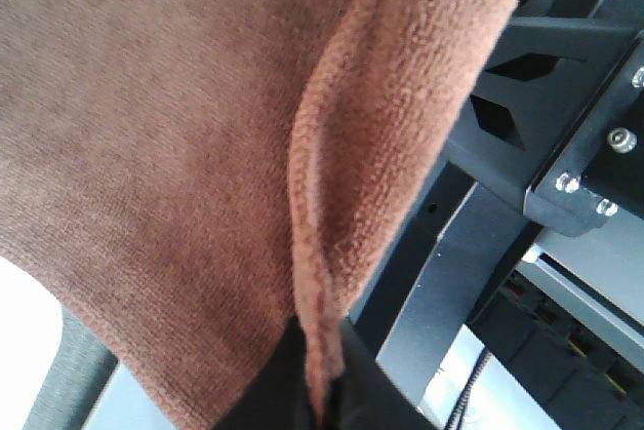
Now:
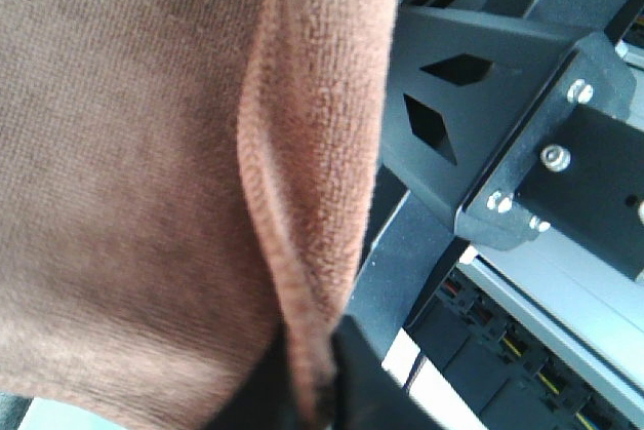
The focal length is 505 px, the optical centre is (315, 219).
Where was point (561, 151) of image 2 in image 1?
[627, 133]
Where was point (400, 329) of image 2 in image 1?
[463, 324]
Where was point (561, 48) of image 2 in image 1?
[625, 38]
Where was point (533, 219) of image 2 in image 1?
[600, 204]
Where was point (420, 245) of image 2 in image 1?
[485, 240]
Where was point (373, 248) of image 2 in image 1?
[439, 240]
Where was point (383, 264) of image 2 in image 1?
[448, 256]
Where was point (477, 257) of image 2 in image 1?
[541, 256]
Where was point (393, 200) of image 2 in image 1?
[459, 193]
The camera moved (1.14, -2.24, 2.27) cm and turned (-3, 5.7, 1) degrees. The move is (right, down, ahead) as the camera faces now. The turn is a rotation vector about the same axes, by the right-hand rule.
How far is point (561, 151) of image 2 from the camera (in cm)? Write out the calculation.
Same point in image 1: (627, 133)
Lens distortion: small
With the camera's turn undone = (627, 133) rotated by (3, -5.7, -1) degrees = (562, 106)
Parallax in y = 106 - 151 = -45 px
Pixels from centre = 106 - 219 = -113 px
Depth = (focal length * move down - pixels from centre * move ahead) / parallax = (505 * (-2.24) - (-113) * 2.27) / (-45) = (-1131.2 - (-256.51)) / (-45) = -874.69 / (-45) = 19.4 cm
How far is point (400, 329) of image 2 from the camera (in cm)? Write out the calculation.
Same point in image 1: (463, 324)
Lens distortion: small
With the camera's turn undone = (463, 324) rotated by (3, -5.7, -1) degrees = (410, 292)
Parallax in y = 292 - 329 = -37 px
Pixels from centre = 292 - 219 = 73 px
Depth = (focal length * move down - pixels from centre * move ahead) / parallax = (505 * (-2.24) - 73 * 2.27) / (-37) = (-1131.2 - 165.71) / (-37) = -1296.91 / (-37) = 35.1 cm
